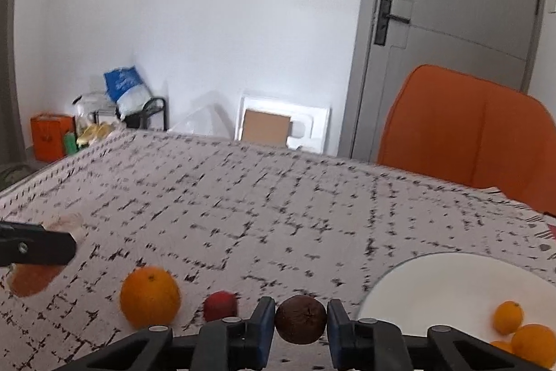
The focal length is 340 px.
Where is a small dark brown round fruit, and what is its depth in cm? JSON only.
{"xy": [299, 318], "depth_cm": 11.9}
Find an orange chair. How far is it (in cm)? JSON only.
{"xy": [475, 133], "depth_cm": 66.7}
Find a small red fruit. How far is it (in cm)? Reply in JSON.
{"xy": [219, 306], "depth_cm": 20.4}
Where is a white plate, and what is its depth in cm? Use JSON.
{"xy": [443, 288], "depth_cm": 23.2}
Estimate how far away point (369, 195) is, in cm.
38.5
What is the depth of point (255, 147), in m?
0.489
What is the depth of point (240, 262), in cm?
26.5
